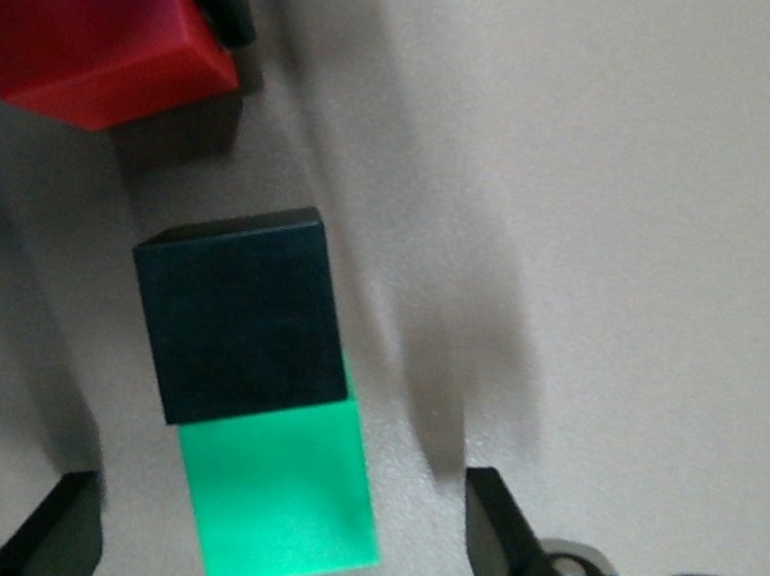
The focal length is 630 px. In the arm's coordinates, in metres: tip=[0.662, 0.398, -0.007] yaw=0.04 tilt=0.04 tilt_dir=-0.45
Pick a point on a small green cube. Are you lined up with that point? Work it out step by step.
Small green cube: pixel (284, 501)
Where the gripper would land: (283, 480)
Offset right in the image ≈ 0.002 m
Offset up in the image ≈ 0.019 m, after correcting for the viewing angle (in raw pixels, the point is below the landing spot)
Image right, in the arm's axes = (cos(yaw), sin(yaw)) = (cos(0.04), sin(0.04)) = (0.999, 0.040)
Image up, in the arm's axes = (-sin(yaw), cos(yaw)) = (-0.040, 0.999)
Move = offset right × image right + offset up × image up = 0.002 × (0.999, 0.040) + 0.019 × (-0.040, 0.999) = (0.001, 0.019) m
Target = tip + move = (0.662, 0.398) + (0.001, 0.019) = (0.663, 0.417) m
Distance to move = √(0.001² + 0.019²) = 0.019 m
Lined up (within 0.02 m)? 0.019 < 0.02, so yes
